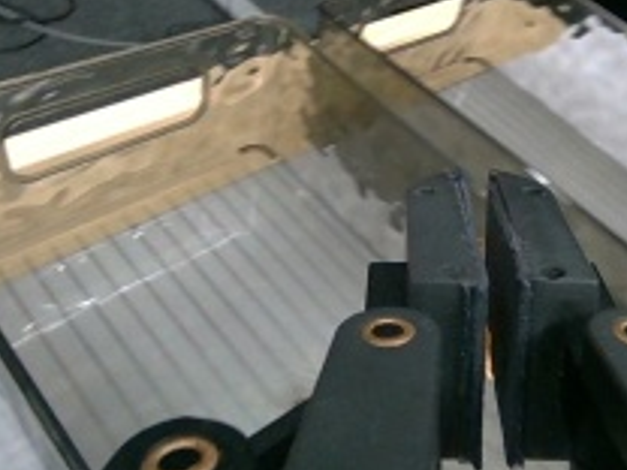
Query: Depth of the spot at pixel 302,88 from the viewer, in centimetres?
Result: 29.9 cm
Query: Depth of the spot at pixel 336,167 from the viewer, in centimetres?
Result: 30.7 cm
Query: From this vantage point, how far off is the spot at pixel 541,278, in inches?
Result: 3.0 in
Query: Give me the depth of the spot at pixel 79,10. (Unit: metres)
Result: 1.541 m
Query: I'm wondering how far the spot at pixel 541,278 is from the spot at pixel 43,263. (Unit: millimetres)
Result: 242 mm
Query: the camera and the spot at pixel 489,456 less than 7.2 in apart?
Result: No
